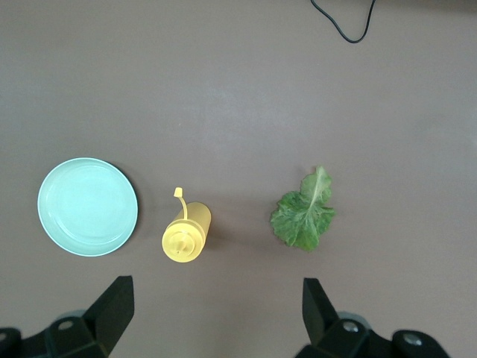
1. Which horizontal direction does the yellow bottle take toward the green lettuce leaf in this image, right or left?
right
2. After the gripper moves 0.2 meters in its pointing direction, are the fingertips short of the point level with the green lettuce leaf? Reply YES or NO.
YES
